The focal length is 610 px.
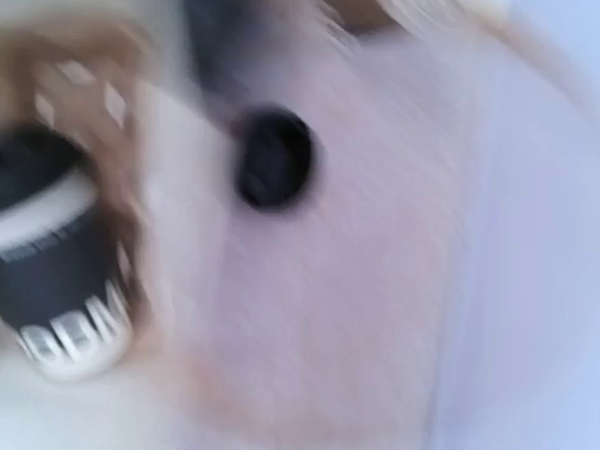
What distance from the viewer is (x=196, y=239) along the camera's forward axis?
48.5 cm

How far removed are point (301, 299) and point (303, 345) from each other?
44 mm

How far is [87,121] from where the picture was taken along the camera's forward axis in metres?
0.427

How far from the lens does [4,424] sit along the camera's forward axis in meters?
0.378

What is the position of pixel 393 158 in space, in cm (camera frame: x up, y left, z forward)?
(7.1, -9.9, 64.4)

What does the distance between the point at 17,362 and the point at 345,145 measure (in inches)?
14.25

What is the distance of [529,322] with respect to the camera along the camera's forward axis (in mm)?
632

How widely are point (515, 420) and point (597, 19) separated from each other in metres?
0.463

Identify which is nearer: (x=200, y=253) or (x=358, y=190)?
(x=200, y=253)

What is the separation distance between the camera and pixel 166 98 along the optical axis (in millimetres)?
470

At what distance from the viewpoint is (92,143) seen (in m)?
0.429

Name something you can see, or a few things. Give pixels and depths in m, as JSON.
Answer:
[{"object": "brown carrier tray", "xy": [79, 67], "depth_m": 0.423}]

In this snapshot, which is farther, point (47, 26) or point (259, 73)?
point (259, 73)

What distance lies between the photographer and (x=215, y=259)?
19.54 inches

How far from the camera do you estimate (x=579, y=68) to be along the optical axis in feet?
2.162

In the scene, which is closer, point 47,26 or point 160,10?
point 47,26

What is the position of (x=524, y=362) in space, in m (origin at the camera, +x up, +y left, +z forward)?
(-0.146, -0.241, 0.625)

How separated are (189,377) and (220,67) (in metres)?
0.259
